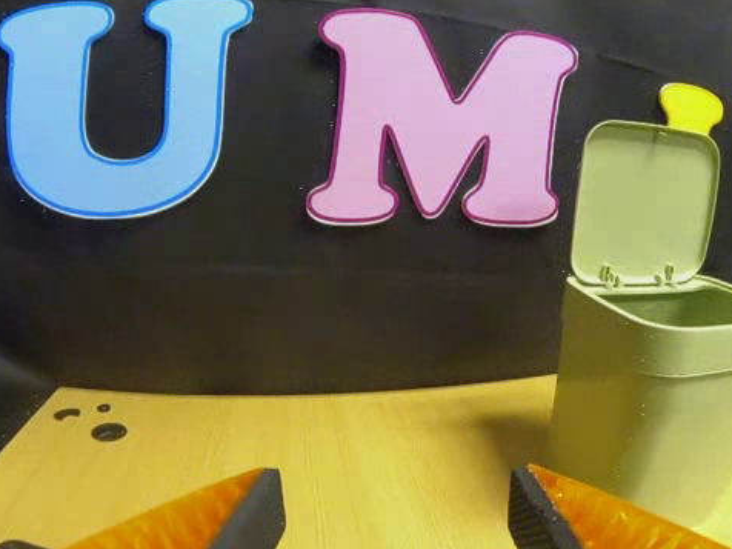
**Question:** What's the range from the camera to the point at (460, 463) in cm? Roughly is fine. Reply in plain English.
**Answer:** That's 56 cm.

**Question:** How far is the point at (668, 475) from where the picture was taken in cm? Roughly is fine. Reply in plain English.
**Answer:** About 36 cm.

**Question:** Depth estimate for the point at (203, 265), please. (Unit: cm) Roughly is fine. Reply in plain English.
**Answer:** Approximately 60 cm.

